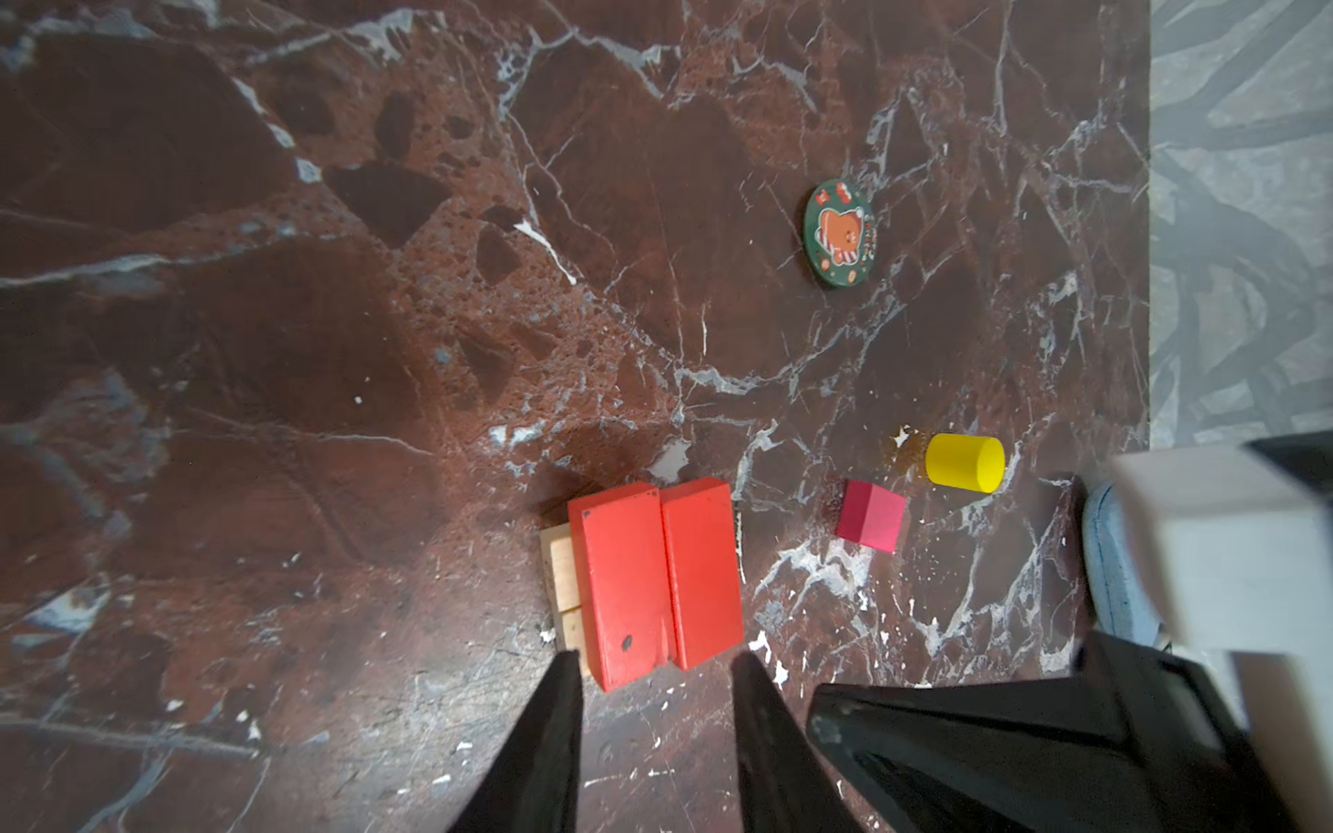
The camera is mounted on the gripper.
Is the yellow cylinder positioned on the right or on the left of the tan bars, as seen in the image?
A. left
B. right
Answer: B
in this photo, which way does the tan bars have to slide to end up at the magenta cube at pixel [870, 516]: right or left?
A. left
B. right
Answer: B
Is the yellow cylinder narrow enough for a 6.6 cm grip?
A. Yes
B. No
Answer: A
is the tan bars closer to the camera than the yellow cylinder or farther? choose one please
A. farther
B. closer
Answer: B
Choose farther or closer: relative to the camera, which way must the tan bars move to reach the magenta cube at pixel [870, 516]?
A. closer
B. farther
Answer: B
